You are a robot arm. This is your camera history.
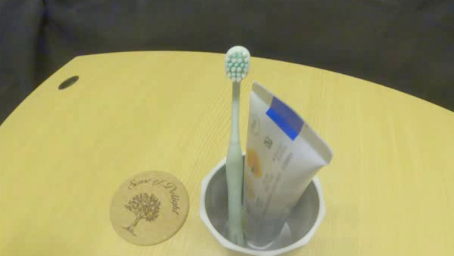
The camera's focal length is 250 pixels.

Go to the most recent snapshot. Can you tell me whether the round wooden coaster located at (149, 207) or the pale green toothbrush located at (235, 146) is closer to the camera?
the pale green toothbrush

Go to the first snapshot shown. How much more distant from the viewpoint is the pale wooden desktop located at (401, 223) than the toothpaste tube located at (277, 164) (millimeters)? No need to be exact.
approx. 94 millimeters

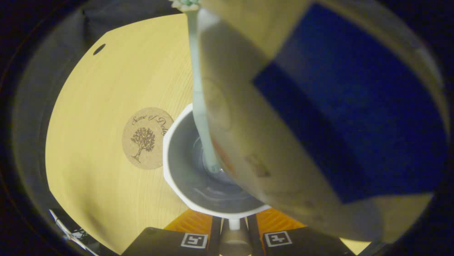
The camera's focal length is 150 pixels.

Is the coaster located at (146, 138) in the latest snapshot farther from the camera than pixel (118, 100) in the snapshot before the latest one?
no

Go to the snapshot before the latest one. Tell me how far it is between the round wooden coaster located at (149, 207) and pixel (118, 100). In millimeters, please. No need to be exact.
approx. 235 millimeters

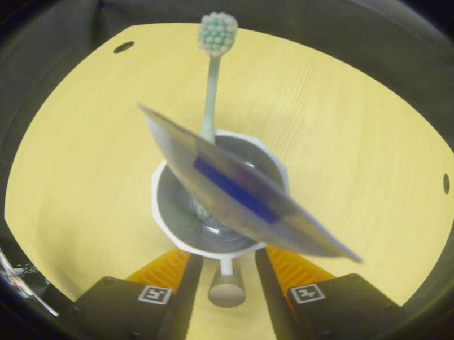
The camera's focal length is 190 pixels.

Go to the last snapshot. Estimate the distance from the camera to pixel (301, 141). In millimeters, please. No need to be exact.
approx. 226 millimeters

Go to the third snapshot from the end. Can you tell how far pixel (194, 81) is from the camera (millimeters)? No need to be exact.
approx. 400 millimeters

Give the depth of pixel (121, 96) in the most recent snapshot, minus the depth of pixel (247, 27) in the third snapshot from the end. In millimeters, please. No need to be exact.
-275 millimeters

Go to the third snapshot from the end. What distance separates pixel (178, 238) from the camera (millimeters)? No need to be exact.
approx. 208 millimeters

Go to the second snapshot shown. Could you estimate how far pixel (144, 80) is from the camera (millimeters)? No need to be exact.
approx. 200 millimeters

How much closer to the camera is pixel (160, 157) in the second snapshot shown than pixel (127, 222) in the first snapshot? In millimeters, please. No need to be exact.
48 millimeters

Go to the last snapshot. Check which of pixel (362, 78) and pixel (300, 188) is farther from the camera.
pixel (362, 78)

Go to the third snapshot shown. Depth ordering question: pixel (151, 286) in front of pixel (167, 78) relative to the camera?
yes

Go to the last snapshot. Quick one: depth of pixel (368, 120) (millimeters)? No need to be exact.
approx. 231 millimeters

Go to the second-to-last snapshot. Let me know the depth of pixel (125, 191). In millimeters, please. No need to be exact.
approx. 167 millimeters

